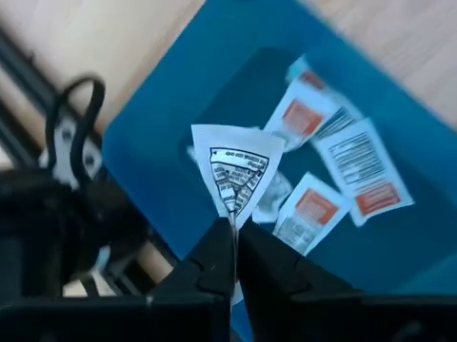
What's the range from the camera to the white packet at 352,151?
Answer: 17.6cm
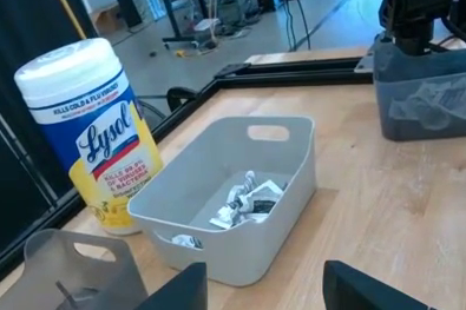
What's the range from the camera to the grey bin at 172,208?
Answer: 43.6cm
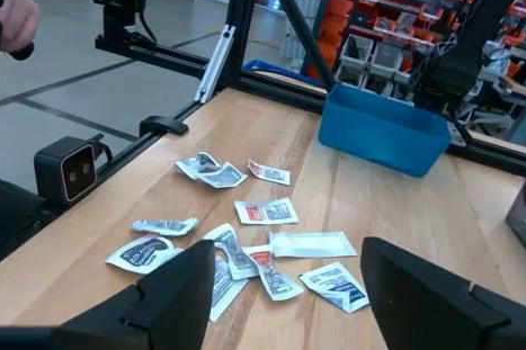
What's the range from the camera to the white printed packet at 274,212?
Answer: 38.7cm
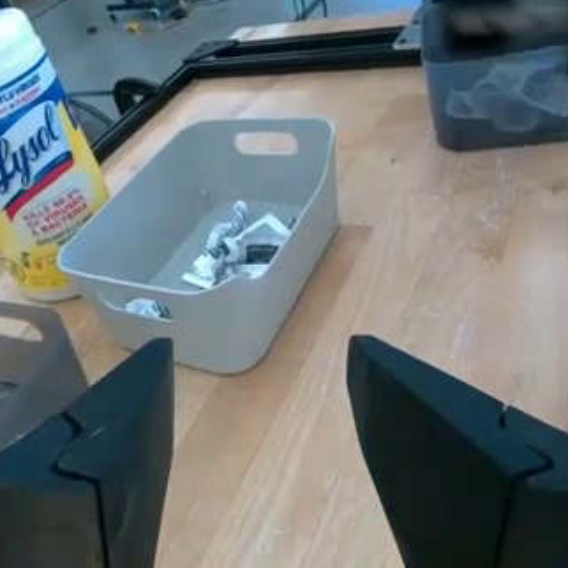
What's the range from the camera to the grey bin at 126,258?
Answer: 43.7cm
